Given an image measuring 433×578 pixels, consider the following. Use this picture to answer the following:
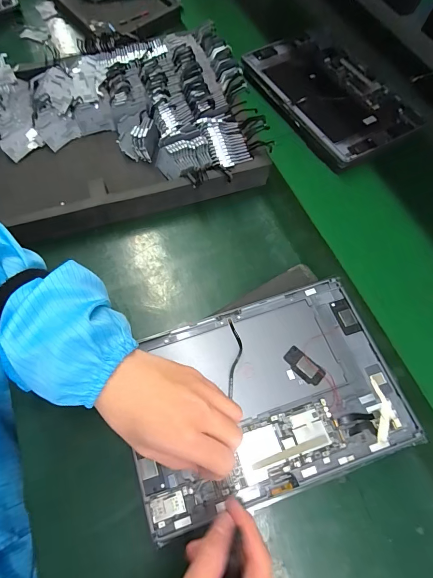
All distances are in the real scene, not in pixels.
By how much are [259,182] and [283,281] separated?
5.61 inches

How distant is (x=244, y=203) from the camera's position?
42.4 cm

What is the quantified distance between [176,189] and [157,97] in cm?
14.7

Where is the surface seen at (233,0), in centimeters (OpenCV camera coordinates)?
(4.0, -71.9, 77.6)

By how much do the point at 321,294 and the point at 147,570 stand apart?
0.297 meters

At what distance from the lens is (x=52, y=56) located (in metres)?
0.460

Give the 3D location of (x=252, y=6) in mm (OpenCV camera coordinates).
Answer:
(88, -706, 783)

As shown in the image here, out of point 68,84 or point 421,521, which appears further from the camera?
point 68,84

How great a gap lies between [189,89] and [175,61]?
0.066 meters

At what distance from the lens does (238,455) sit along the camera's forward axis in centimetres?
29.9

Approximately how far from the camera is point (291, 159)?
48.0cm

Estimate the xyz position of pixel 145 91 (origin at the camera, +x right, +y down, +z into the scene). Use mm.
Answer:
(-99, -274, 427)

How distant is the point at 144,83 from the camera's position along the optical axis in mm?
440

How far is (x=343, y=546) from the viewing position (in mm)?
296

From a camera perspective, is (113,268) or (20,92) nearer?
(113,268)

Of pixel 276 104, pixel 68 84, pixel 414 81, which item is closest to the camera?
pixel 68 84

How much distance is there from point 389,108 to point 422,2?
0.202 m

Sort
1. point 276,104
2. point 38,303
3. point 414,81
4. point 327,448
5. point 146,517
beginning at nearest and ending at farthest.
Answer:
1. point 38,303
2. point 146,517
3. point 327,448
4. point 276,104
5. point 414,81

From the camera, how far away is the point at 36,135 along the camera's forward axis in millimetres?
413

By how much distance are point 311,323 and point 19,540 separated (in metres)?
0.356

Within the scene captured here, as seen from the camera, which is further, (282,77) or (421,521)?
(282,77)

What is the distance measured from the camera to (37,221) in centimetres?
35.5

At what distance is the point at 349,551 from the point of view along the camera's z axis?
0.295 meters
